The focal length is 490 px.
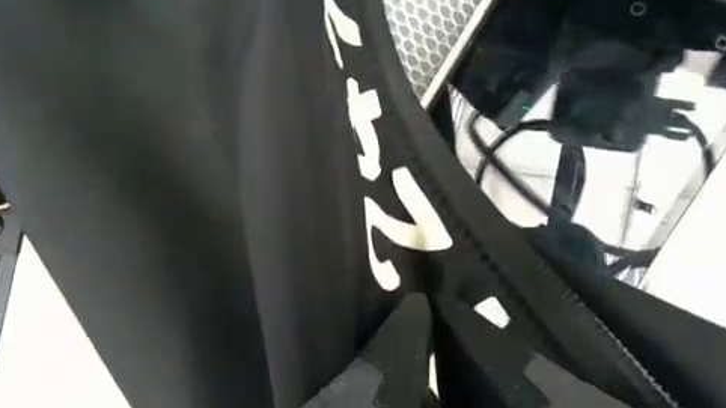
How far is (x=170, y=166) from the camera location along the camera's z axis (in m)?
0.14

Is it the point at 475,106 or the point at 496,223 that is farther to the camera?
the point at 475,106

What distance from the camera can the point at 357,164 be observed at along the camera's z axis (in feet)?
0.43

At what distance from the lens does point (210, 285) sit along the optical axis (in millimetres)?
141

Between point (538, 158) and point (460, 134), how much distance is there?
0.079ft

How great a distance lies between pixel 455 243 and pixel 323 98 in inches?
2.07

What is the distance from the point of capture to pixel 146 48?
5.72 inches

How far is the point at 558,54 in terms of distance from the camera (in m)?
0.14

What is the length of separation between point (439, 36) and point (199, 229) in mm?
91

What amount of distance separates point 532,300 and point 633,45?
79 millimetres

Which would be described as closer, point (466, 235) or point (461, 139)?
point (466, 235)

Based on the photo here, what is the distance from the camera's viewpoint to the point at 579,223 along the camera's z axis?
14.0 centimetres

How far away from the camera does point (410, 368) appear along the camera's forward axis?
69mm

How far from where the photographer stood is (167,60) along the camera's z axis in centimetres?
14.5

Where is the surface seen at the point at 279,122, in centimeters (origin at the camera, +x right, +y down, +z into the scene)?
(-2.2, -2.2, 13.3)

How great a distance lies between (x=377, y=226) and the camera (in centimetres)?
12.7

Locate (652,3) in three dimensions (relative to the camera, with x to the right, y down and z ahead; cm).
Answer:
(8.0, -5.5, 13.4)

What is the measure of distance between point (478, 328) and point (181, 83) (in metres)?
0.11

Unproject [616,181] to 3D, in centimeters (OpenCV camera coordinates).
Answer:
(7.3, -0.6, 13.8)

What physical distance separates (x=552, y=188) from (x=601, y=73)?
0.116 ft

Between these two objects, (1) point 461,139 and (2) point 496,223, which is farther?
(1) point 461,139
